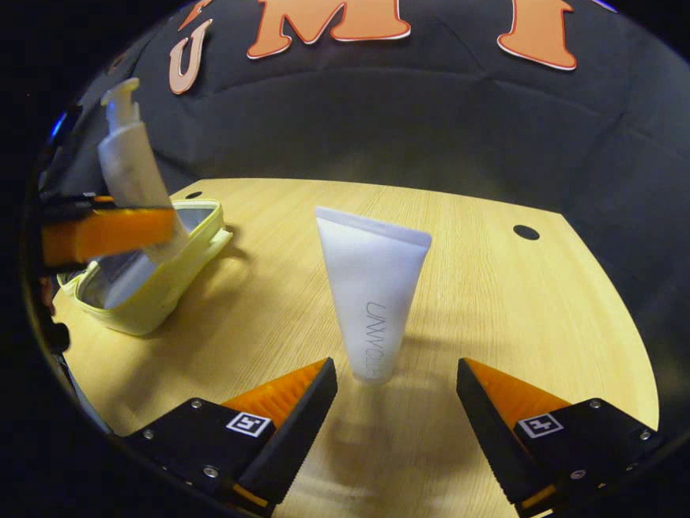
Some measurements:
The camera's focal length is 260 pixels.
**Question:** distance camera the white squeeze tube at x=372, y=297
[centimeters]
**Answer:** 11.9

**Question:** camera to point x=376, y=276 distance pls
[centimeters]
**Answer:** 11.1

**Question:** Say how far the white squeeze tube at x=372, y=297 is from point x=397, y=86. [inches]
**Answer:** 18.0

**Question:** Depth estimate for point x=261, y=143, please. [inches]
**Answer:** 21.9

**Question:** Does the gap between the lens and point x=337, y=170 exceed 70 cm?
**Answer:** No

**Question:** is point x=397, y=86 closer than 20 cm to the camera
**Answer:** No

